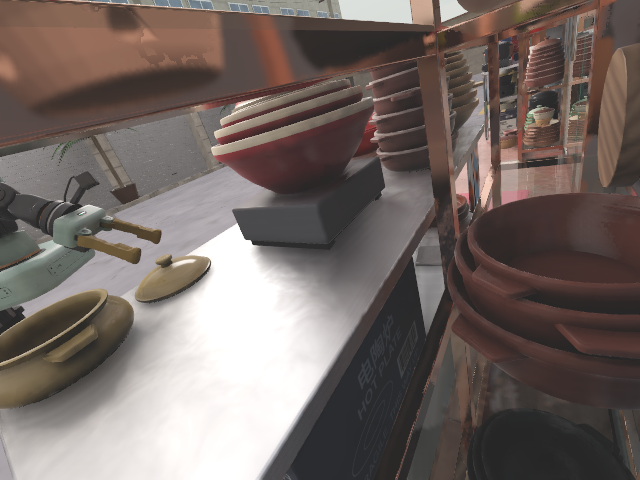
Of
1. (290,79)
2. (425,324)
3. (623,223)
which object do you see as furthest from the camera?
(425,324)

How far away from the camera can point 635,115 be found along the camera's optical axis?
57.6 centimetres

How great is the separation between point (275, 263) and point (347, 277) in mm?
157

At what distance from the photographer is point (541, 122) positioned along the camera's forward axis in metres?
2.572

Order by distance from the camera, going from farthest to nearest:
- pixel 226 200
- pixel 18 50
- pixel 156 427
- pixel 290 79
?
pixel 226 200 > pixel 156 427 > pixel 290 79 > pixel 18 50

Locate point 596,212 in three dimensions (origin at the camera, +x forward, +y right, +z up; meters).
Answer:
(0.406, 0.391, 0.039)

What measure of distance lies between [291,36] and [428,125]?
1.142 feet

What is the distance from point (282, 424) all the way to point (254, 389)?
5.2 cm

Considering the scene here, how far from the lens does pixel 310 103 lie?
422mm

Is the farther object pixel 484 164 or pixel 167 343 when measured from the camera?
pixel 484 164

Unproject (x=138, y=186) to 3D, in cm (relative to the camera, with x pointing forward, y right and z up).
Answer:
(1000.1, -632.1, 186.3)

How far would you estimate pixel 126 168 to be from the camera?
969.3cm

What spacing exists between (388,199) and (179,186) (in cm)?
1034.2

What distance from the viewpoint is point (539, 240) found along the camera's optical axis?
450mm

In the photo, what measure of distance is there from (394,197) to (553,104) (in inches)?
141.12

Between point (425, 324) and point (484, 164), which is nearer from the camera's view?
point (425, 324)

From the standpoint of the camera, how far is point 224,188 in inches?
265.38

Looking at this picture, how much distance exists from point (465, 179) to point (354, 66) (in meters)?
2.989

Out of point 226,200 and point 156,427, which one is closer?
point 156,427

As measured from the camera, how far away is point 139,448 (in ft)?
0.851

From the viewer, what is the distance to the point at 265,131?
0.436 meters

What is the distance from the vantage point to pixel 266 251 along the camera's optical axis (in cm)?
56.9

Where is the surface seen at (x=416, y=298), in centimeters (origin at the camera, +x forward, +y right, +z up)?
(58.9, 19.8, -12.0)
